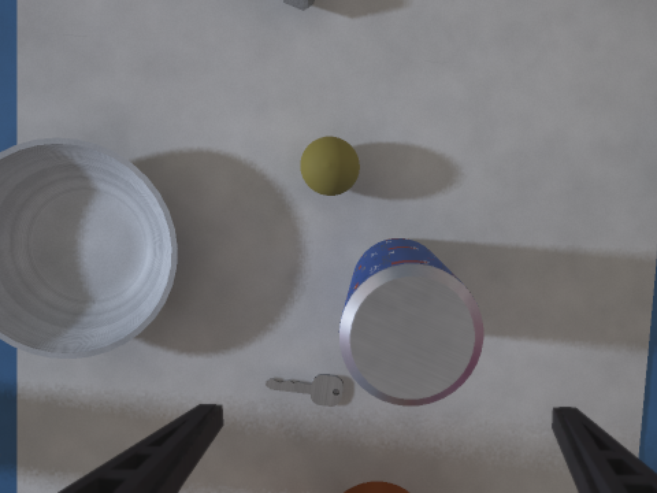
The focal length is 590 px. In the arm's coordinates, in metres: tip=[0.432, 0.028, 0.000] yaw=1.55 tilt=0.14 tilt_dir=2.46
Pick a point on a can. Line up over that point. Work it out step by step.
Can: pixel (408, 325)
Where the gripper would land: (383, 354)
Error right in the image ≈ 0.009 m
Error up in the image ≈ 0.010 m
Image right, in the arm's axes = (cos(yaw), sin(yaw)) = (cos(1.55), sin(1.55)) = (0.021, 1.000)
Image up, in the arm's axes = (-sin(yaw), cos(yaw)) = (-1.000, 0.021)
Move = error right × image right + error up × image up = 0.009 × (0.021, 1.000) + 0.010 × (-1.000, 0.021) = (-0.010, 0.009) m
Goal = tip + move = (0.432, 0.028) + (-0.010, 0.009) = (0.422, 0.037) m
Distance to move = √((-0.010)² + 0.009²) = 0.013 m
Lined up before the move (within 0.02 m)? 0.013 < 0.02, so yes
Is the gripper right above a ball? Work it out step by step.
Ball: pixel (330, 166)
Where the gripper would land: (383, 354)
Error right in the image ≈ -0.025 m
Error up in the image ≈ 0.071 m
Image right, in the arm's axes = (cos(yaw), sin(yaw)) = (cos(1.55), sin(1.55)) = (0.021, 1.000)
Image up, in the arm's axes = (-sin(yaw), cos(yaw)) = (-1.000, 0.021)
Move = error right × image right + error up × image up = -0.025 × (0.021, 1.000) + 0.071 × (-1.000, 0.021) = (-0.072, -0.024) m
Goal = tip + move = (0.432, 0.028) + (-0.072, -0.024) = (0.360, 0.004) m
Distance to move = √((-0.072)² + (-0.024)²) = 0.076 m
Lined up (within 0.02 m)? 0.076 ≥ 0.02, so no
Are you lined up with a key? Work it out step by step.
Key: pixel (315, 388)
Where the gripper would land: (383, 354)
Error right in the image ≈ -0.038 m
Error up in the image ≈ -0.055 m
Image right, in the arm's axes = (cos(yaw), sin(yaw)) = (cos(1.55), sin(1.55)) = (0.021, 1.000)
Image up, in the arm's axes = (-sin(yaw), cos(yaw)) = (-1.000, 0.021)
Move = error right × image right + error up × image up = -0.038 × (0.021, 1.000) + (-0.055) × (-1.000, 0.021) = (0.054, -0.039) m
Goal = tip + move = (0.432, 0.028) + (0.054, -0.039) = (0.486, -0.011) m
Distance to move = √(0.054² + (-0.039)²) = 0.067 m
Lined up (within 0.02 m)? 0.067 ≥ 0.02, so no
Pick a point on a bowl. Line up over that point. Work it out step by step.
Bowl: pixel (70, 248)
Where the gripper would land: (383, 354)
Error right in the image ≈ -0.172 m
Error up in the image ≈ 0.027 m
Image right, in the arm's axes = (cos(yaw), sin(yaw)) = (cos(1.55), sin(1.55)) = (0.021, 1.000)
Image up, in the arm's axes = (-sin(yaw), cos(yaw)) = (-1.000, 0.021)
Move = error right × image right + error up × image up = -0.172 × (0.021, 1.000) + 0.027 × (-1.000, 0.021) = (-0.031, -0.171) m
Goal = tip + move = (0.432, 0.028) + (-0.031, -0.171) = (0.401, -0.143) m
Distance to move = √((-0.031)² + (-0.171)²) = 0.174 m
Lined up before the move (within 0.02 m)? 0.174 ≥ 0.02, so no
